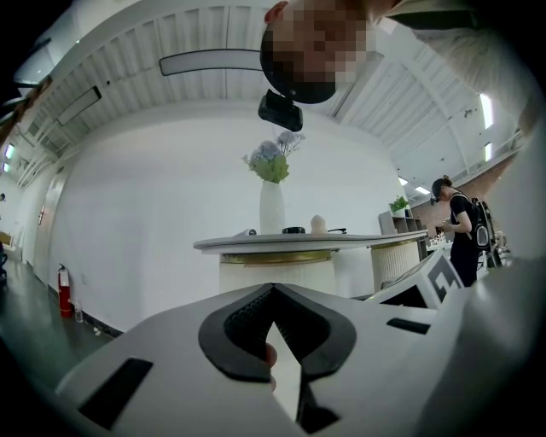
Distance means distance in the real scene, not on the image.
Q: Kindly provide the distance between pixel column 289, row 163 and pixel column 361, row 280.
A: about 113.0 centimeters
Q: Which is farther away in this picture, pixel column 341, row 154 or pixel column 289, row 163?
A: pixel column 341, row 154
Q: Say the depth of pixel column 230, row 252.
A: about 24.3 centimeters
Q: What distance is pixel column 188, row 183 from the camera at?
A: about 81.2 centimeters
Q: Can you tell me whether pixel column 257, row 107 or pixel column 170, row 263 is closer to the camera?
A: pixel column 170, row 263
Q: Tell me the distance between the camera and pixel column 361, row 280.
A: about 85.7 centimeters
Q: distance from pixel column 188, row 183 to pixel column 257, row 107?
A: about 124.7 centimeters
